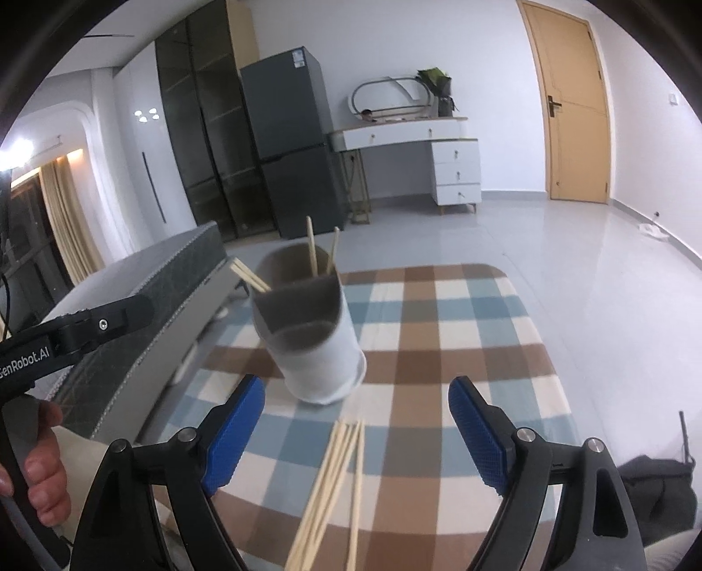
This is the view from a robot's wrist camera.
Note to self: check how much farther the surface at [242, 298] is from the camera than the surface at [217, 457].
4.2 feet
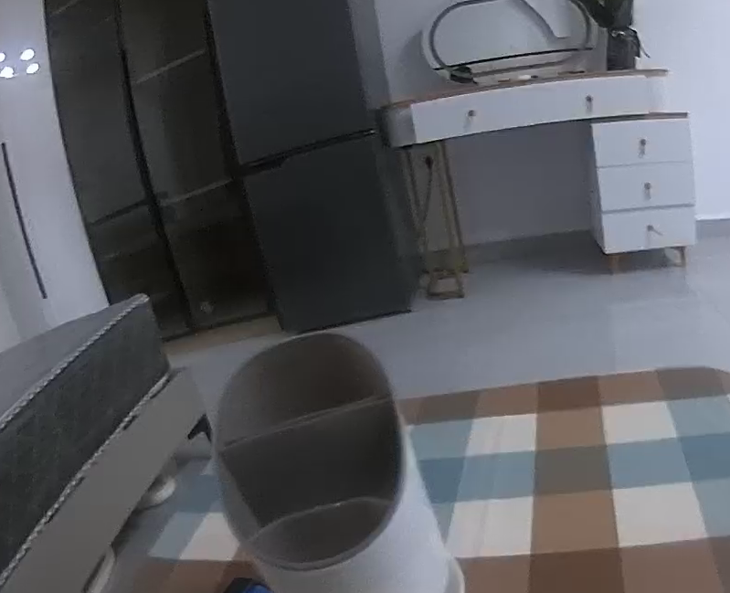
Note to self: check how much farther the surface at [119, 235] is from the camera than the surface at [90, 365].
3.9 feet
